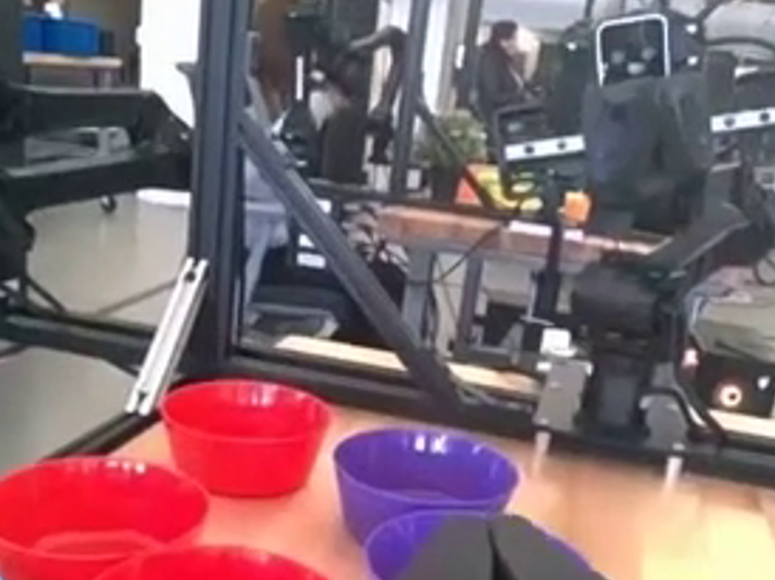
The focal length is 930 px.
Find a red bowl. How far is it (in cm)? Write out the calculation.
Location: (261, 451)
Opposite edges: (168, 438), (323, 438)
Span in the image = 323 - 168 = 155 px
True span ≈ 12.1 cm
Distance = focal length * true span / span in the image = 930 * 12.1 / 155 = 72.6 cm
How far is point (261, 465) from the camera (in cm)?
71.8
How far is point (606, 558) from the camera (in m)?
0.702
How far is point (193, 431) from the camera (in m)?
0.711
